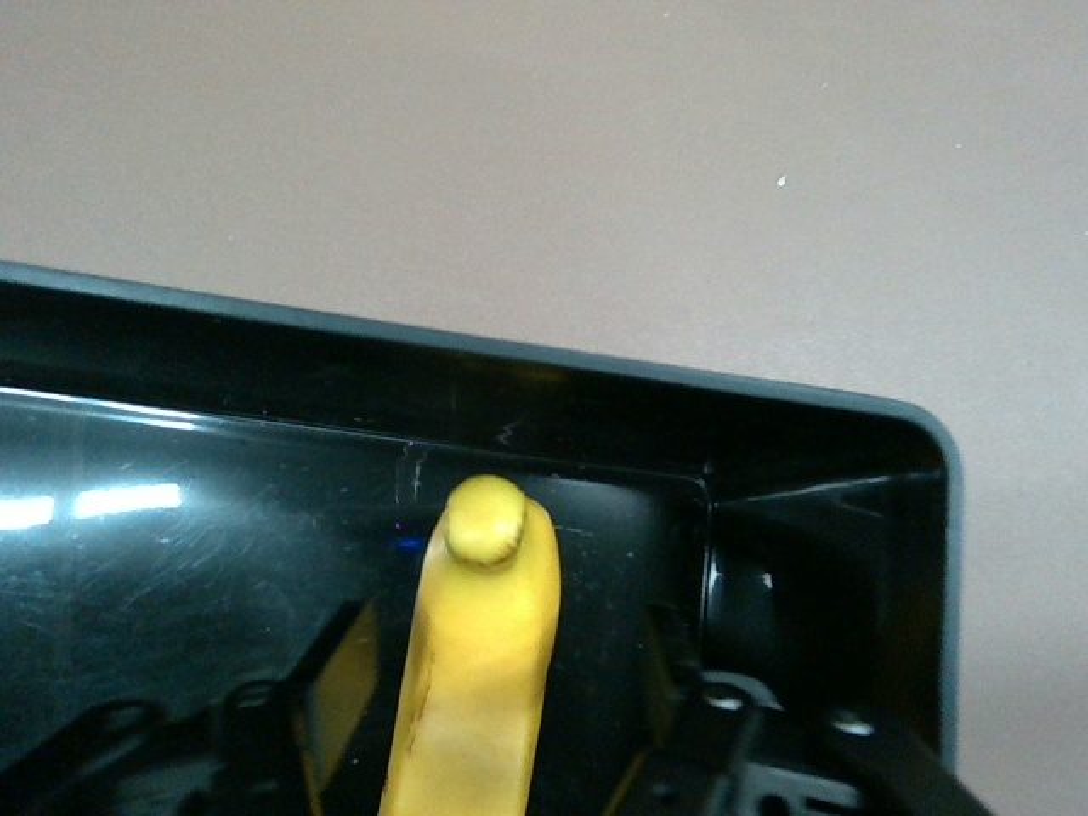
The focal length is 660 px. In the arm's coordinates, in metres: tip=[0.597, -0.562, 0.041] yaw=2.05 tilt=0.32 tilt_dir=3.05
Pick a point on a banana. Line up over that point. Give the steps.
Banana: at (485, 646)
Going straight down, the gripper lands at: (508, 664)
Gap right in the image ≈ -0.007 m
Gap up in the image ≈ 0.007 m
Image right, in the arm's axes = (cos(yaw), sin(yaw)) = (cos(2.05), sin(2.05)) = (-0.461, 0.887)
Image up, in the arm's axes = (-sin(yaw), cos(yaw)) = (-0.887, -0.461)
Move = gap right * image right + gap up * image up = -0.007 * (-0.461, 0.887) + 0.007 * (-0.887, -0.461) = (-0.003, -0.009) m
Target = tip + move = (0.597, -0.562) + (-0.003, -0.009) = (0.594, -0.571) m
Distance to move = sqrt((-0.003)^2 + (-0.009)^2) = 0.009 m
Lined up before the move (within 0.02 m)? 0.009 < 0.02, so yes
